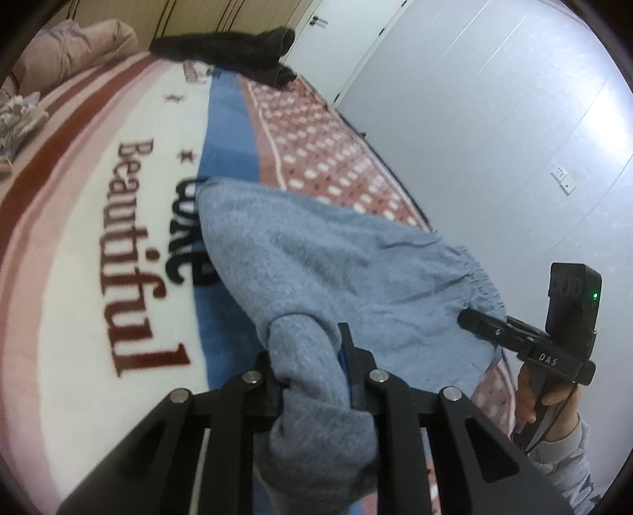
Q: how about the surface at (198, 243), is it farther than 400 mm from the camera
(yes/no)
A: No.
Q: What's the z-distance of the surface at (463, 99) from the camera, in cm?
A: From where the picture was taken, the surface at (463, 99) is about 120.3 cm away.
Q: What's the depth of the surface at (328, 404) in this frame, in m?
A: The distance between the lens and the surface at (328, 404) is 0.064 m.
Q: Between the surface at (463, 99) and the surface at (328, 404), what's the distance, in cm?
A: In the real scene, the surface at (463, 99) and the surface at (328, 404) are separated by 201.2 cm, point to point.
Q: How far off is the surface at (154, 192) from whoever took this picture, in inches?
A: The surface at (154, 192) has a depth from the camera of 7.9 in.
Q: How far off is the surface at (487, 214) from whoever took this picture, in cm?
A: The surface at (487, 214) sits 124.2 cm from the camera.
